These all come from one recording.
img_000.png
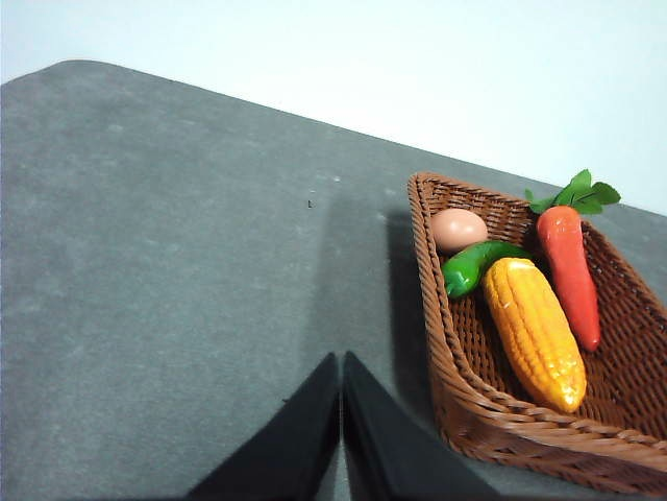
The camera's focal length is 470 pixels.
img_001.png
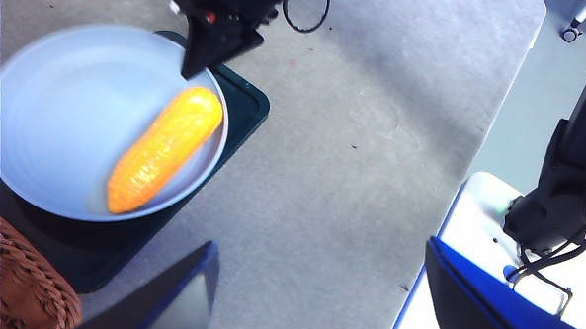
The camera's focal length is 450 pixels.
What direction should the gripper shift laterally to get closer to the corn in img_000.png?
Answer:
Right
